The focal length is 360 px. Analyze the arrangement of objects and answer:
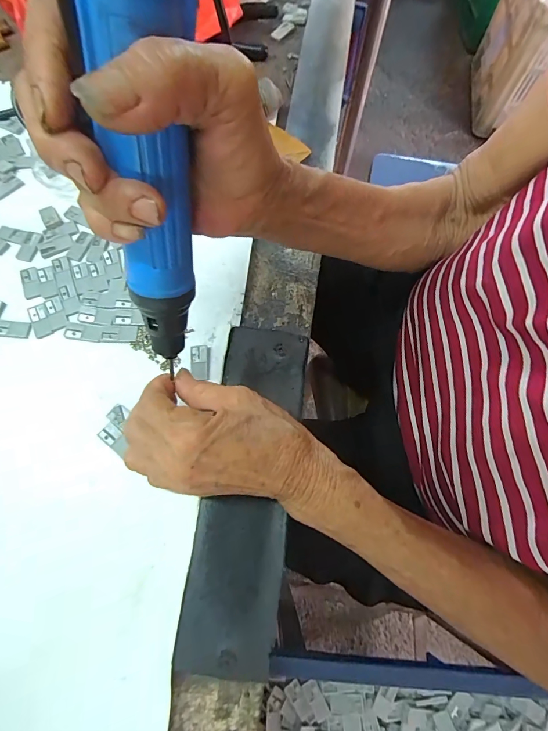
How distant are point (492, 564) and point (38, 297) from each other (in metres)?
0.368

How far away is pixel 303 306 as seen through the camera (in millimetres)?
294

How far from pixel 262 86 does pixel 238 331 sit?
257 millimetres

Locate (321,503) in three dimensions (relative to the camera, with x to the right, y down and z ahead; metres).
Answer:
(0.026, 0.076, 0.199)

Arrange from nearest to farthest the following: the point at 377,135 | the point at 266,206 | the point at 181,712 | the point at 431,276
the point at 266,206 → the point at 181,712 → the point at 431,276 → the point at 377,135

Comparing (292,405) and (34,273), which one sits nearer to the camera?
(292,405)

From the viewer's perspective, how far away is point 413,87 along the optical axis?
4.664 ft

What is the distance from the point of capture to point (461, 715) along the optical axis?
1.010 feet

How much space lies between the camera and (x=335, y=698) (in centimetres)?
31.1

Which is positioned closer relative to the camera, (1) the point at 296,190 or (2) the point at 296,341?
(1) the point at 296,190

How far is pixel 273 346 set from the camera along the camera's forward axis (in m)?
0.268

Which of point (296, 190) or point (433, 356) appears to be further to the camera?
point (433, 356)

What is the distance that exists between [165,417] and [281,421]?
0.062m

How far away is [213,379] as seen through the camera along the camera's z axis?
0.267m

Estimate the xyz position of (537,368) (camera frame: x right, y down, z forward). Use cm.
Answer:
(14.0, 0.2, 19.3)

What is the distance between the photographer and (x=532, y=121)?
206 millimetres

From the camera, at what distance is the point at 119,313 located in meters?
0.286

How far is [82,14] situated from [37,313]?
0.762 ft

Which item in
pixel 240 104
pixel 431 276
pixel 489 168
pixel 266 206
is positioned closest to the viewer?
pixel 240 104

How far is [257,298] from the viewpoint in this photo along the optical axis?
29.6 centimetres

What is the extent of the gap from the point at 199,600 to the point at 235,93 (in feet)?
0.816

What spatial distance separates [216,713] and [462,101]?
1.847 m

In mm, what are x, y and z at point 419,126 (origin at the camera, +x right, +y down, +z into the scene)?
(530, -871, 1315)
